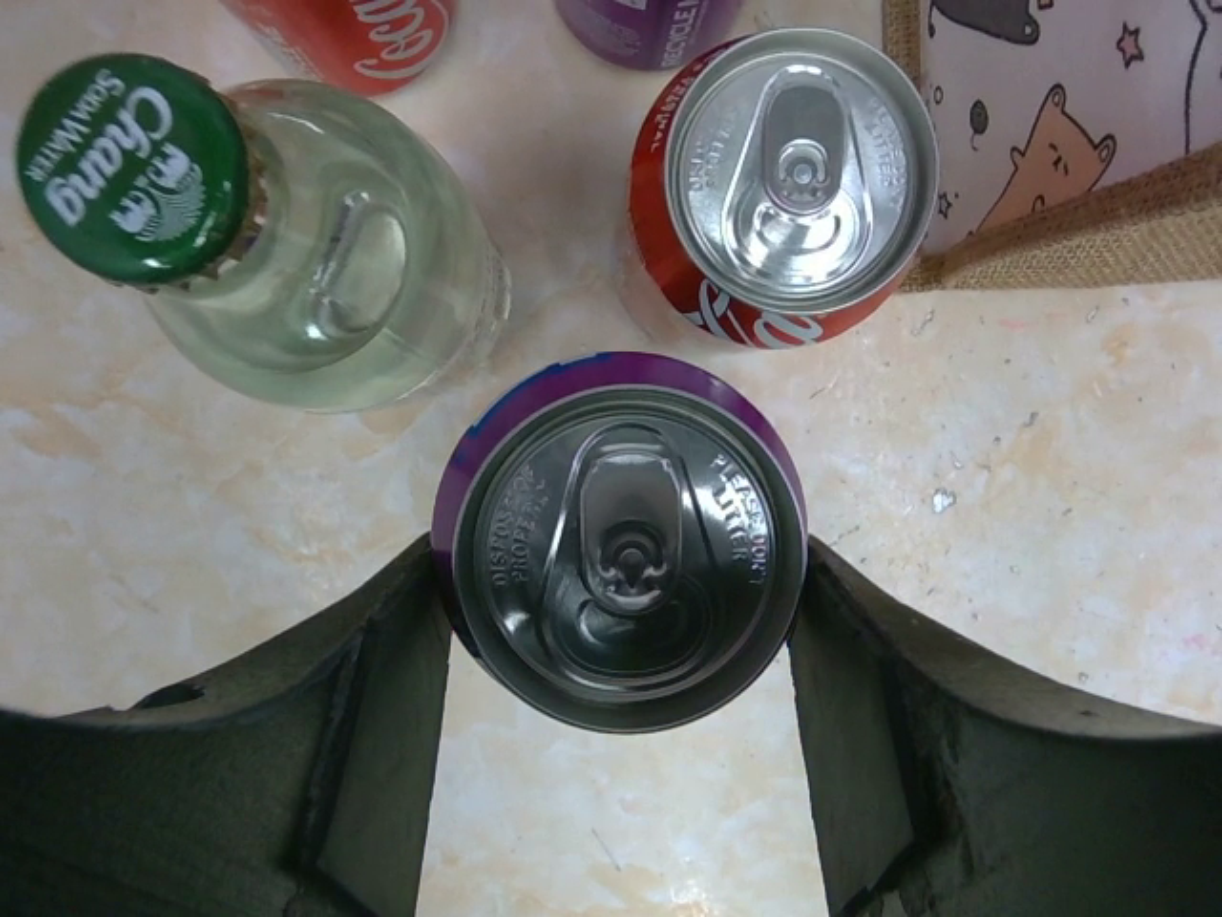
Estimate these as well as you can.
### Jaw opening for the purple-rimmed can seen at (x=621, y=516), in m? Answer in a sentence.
To fit around the purple-rimmed can seen at (x=621, y=516), the fingers should spread 0.061 m.

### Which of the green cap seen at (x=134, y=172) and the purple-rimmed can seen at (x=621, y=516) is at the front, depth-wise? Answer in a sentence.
Of the green cap seen at (x=134, y=172) and the purple-rimmed can seen at (x=621, y=516), the shallower in depth is the green cap.

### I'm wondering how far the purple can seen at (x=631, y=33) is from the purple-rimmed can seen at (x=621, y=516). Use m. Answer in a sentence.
distance from the purple-rimmed can seen at (x=621, y=516) to the purple can seen at (x=631, y=33) is roughly 0.169 m

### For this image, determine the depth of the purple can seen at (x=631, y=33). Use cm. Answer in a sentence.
The range from the camera to the purple can seen at (x=631, y=33) is 22.0 cm.

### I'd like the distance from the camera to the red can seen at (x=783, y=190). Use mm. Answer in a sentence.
From the lens, the red can seen at (x=783, y=190) is about 145 mm away.

